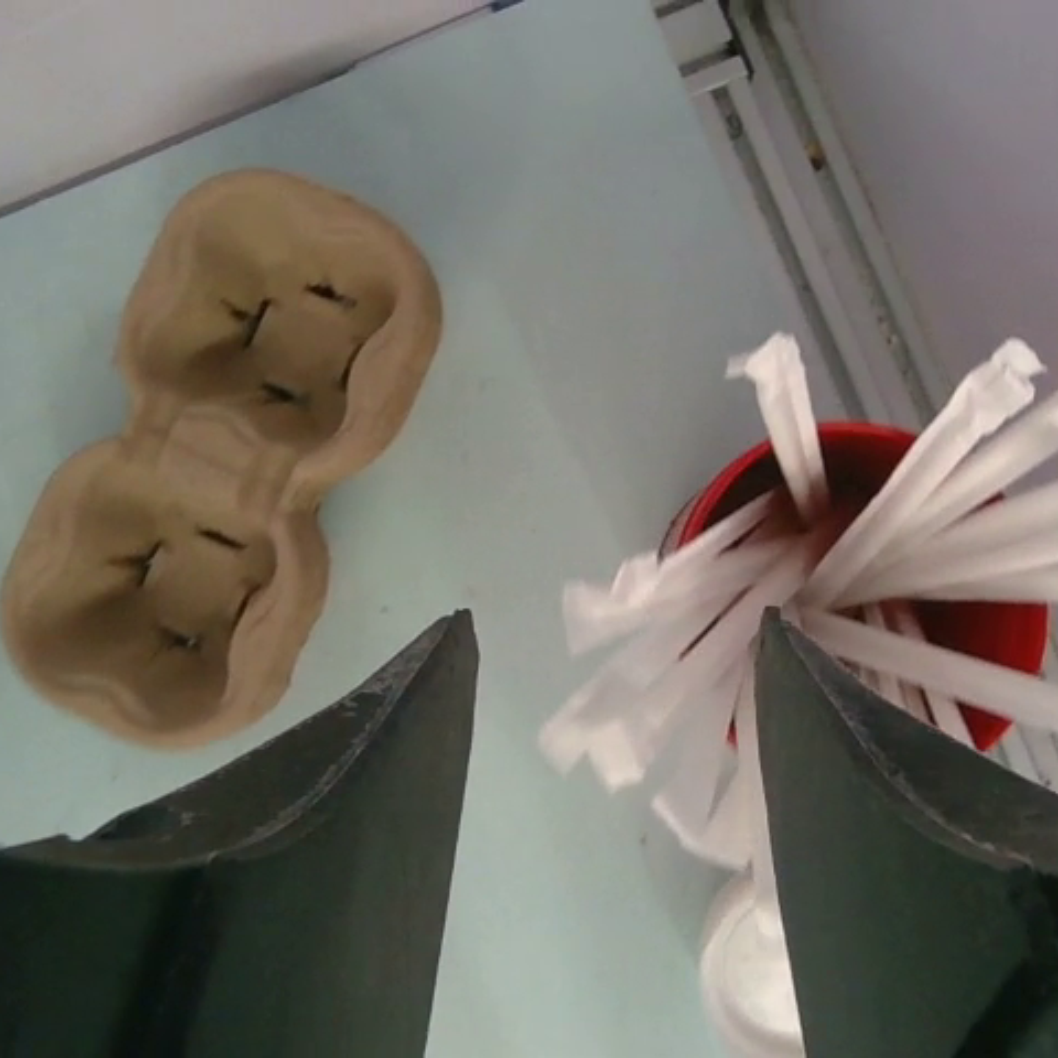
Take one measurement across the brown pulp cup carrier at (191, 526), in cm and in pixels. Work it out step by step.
Real size ~ 21.4 cm
Endpoints: (103, 726), (340, 194)
Size in the image = sqrt((340 - 103)**2 + (726 - 194)**2) = 582 px
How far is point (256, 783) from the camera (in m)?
0.08
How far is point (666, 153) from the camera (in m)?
0.42
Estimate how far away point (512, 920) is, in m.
0.41
